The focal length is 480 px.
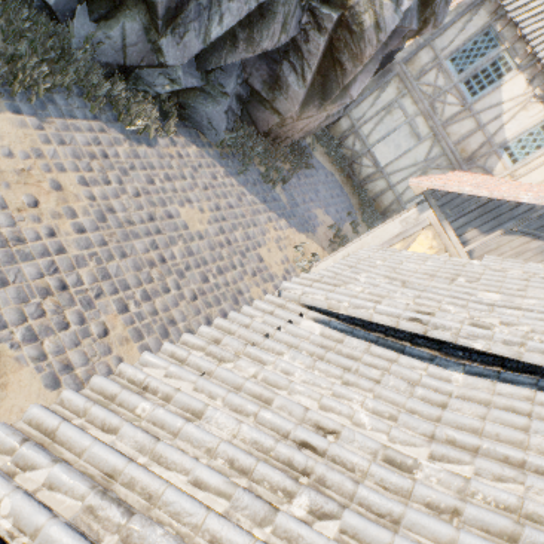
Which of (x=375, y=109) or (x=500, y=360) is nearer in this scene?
(x=500, y=360)

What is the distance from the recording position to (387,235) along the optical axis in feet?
33.6

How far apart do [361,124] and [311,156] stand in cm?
281

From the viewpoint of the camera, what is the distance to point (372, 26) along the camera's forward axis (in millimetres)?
11066

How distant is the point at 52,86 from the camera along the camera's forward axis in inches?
297

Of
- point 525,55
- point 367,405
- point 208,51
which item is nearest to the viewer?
point 367,405

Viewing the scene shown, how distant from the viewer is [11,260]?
5.55 m

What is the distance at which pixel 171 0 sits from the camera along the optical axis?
866cm

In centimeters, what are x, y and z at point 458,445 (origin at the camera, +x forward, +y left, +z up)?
(249, -94, -90)

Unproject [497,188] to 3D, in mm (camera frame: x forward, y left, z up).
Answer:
(10174, -4393, 1611)

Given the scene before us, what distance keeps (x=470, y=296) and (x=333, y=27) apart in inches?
324

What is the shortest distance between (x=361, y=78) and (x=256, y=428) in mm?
12113

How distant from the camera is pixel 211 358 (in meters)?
2.84

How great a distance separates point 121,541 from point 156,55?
920 cm

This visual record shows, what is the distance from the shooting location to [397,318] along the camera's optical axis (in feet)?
11.7

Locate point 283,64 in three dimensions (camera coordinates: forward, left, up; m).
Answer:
(11.32, -0.17, 4.66)

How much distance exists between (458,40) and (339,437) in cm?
1528

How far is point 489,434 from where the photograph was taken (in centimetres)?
260

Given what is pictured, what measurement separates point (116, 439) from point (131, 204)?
6.29 metres

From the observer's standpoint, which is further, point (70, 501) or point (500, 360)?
point (500, 360)

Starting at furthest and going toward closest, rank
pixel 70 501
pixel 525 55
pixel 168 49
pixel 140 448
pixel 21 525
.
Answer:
pixel 525 55, pixel 168 49, pixel 140 448, pixel 70 501, pixel 21 525

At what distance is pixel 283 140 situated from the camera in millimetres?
13268

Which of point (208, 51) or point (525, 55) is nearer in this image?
point (208, 51)
